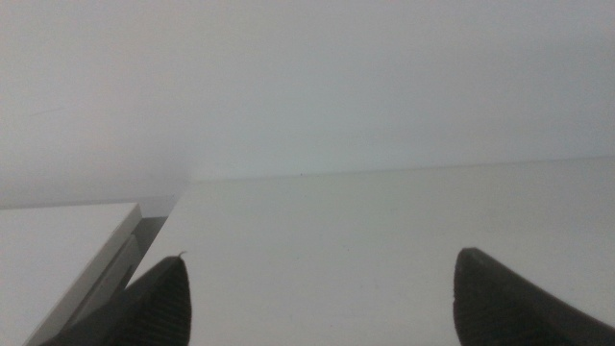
Distance of point 468,263 from the lens? Tell me briefly.
Answer: The distance between the lens and point 468,263 is 10.8 centimetres.
Looking at this photo, what's the depth of point 497,277? Tell me briefly.
Answer: The distance between the lens and point 497,277 is 9.7 centimetres.
What's the as-the-crow-flies distance from point 468,263 to point 389,57? Tell me briefly.
Answer: Taking depth into account, point 468,263 and point 389,57 are 50.8 centimetres apart.
how far away is point 172,285 from the camera in this shot
Tell me briefly.
Answer: The z-distance from the camera to point 172,285 is 10.4 centimetres.
What distance separates point 297,154 from the camera? Tell me briefly.
Answer: Point 297,154 appears at a camera distance of 64.1 centimetres.
Give the 3D distance separating point 172,285 and point 497,277. Tell me briefly.
Answer: distance from point 172,285 to point 497,277 is roughly 7.5 centimetres
From where this photo was taken, how far away is point 194,149? Tell me briefly.
Answer: Measured from the camera, point 194,149 is 64.1 centimetres away.
